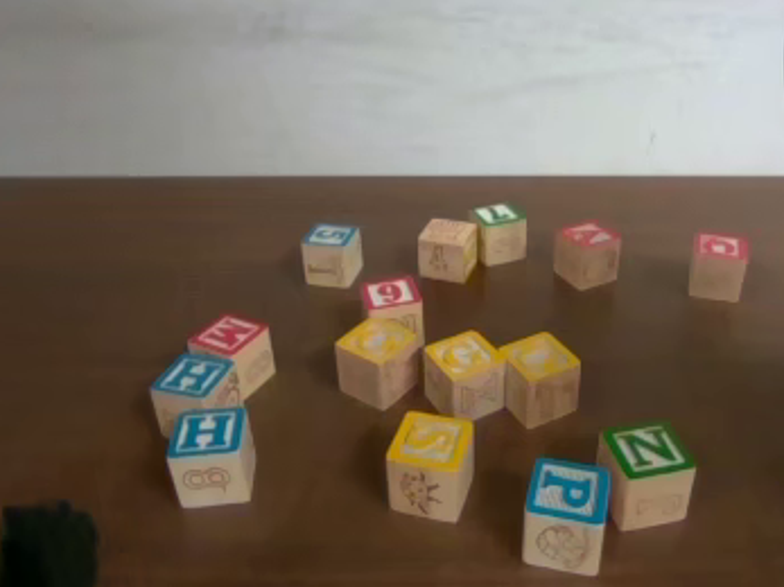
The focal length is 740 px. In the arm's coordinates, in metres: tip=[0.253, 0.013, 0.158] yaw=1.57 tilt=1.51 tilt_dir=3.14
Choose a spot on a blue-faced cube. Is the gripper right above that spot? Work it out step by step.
Blue-faced cube: at (211, 443)
Where the gripper would land: below the image
Gap right in the image ≈ -0.102 m
Gap up in the image ≈ 0.164 m
Image right, in the arm's axes = (cos(yaw), sin(yaw)) = (cos(1.57), sin(1.57)) = (0.001, 1.000)
Image up, in the arm's axes = (-sin(yaw), cos(yaw)) = (-1.000, 0.001)
Move = gap right * image right + gap up * image up = -0.102 * (0.001, 1.000) + 0.164 * (-1.000, 0.001) = (-0.164, -0.102) m
Target = tip + move = (0.253, 0.013) + (-0.164, -0.102) = (0.089, -0.089) m
Length of the move = sqrt((-0.164)^2 + (-0.102)^2) = 0.193 m
Lined up (within 0.02 m)? 0.193 >= 0.02, so no
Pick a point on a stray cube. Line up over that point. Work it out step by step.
Stray cube: at (568, 506)
Where the gripper would land: below the image
Gap right in the image ≈ 0.042 m
Gap up in the image ≈ 0.131 m
Image right, in the arm's axes = (cos(yaw), sin(yaw)) = (cos(1.57), sin(1.57)) = (0.001, 1.000)
Image up, in the arm's axes = (-sin(yaw), cos(yaw)) = (-1.000, 0.001)
Move = gap right * image right + gap up * image up = 0.042 * (0.001, 1.000) + 0.131 * (-1.000, 0.001) = (-0.131, 0.042) m
Target = tip + move = (0.253, 0.013) + (-0.131, 0.042) = (0.122, 0.055) m
Length of the move = sqrt((-0.131)^2 + 0.042^2) = 0.138 m
Lined up before the move (within 0.02 m)? 0.138 >= 0.02, so no
